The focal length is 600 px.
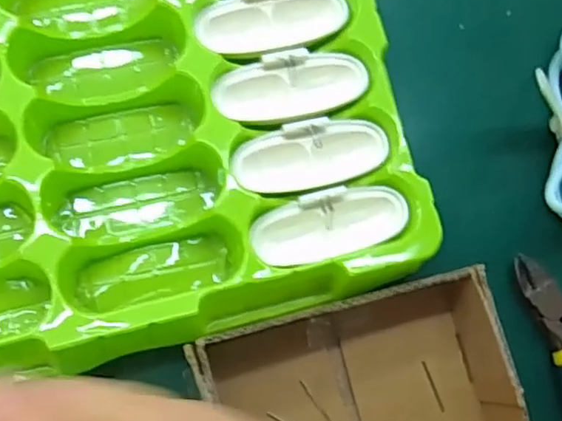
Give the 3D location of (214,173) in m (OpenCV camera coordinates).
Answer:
(-0.028, -0.014, 0.245)

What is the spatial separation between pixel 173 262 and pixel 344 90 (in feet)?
0.346

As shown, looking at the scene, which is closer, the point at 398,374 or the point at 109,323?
the point at 109,323

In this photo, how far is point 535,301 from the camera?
10.85 inches

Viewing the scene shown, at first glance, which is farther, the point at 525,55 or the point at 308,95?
the point at 525,55

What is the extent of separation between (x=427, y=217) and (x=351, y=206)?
0.032 metres

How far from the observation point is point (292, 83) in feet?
0.882

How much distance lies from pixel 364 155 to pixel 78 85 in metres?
0.129

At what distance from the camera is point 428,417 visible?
25.5 cm

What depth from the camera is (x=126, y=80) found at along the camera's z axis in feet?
0.882

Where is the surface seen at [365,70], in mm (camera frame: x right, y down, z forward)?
(36, -59, 273)

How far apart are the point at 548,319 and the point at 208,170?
0.168 m

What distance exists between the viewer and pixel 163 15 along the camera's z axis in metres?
0.259

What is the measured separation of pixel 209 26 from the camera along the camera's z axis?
268 mm

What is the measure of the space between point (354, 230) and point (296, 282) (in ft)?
0.121

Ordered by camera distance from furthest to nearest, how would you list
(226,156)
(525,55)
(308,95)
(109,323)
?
(525,55) → (308,95) → (226,156) → (109,323)

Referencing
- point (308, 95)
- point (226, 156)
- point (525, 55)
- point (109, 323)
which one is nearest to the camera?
point (109, 323)

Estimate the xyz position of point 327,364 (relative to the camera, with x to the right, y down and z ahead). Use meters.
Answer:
(0.020, 0.068, 0.254)

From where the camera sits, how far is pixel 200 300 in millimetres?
227

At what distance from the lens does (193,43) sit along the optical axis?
256 mm

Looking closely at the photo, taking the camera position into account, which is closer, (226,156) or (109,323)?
(109,323)

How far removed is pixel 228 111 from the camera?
265 millimetres
